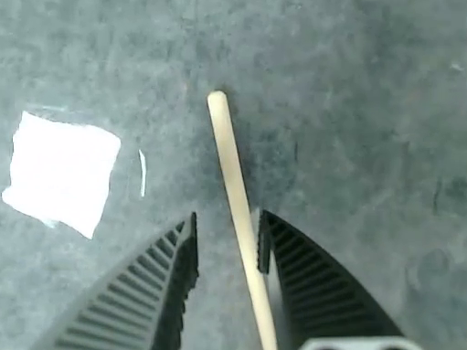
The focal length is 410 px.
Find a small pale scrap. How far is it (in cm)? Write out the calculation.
Pixel: (62, 162)
Endpoints: (45, 224), (71, 124)
Span in the image = sqrt((71 - 45)^2 + (224 - 124)^2) = 103 px
Actual span ≈ 3.5 cm
Depth = focal length * actual span / span in the image = 410 * 3.5 / 103 = 13.9 cm
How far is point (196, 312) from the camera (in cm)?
15.0
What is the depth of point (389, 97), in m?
0.13
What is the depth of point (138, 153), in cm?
13.3
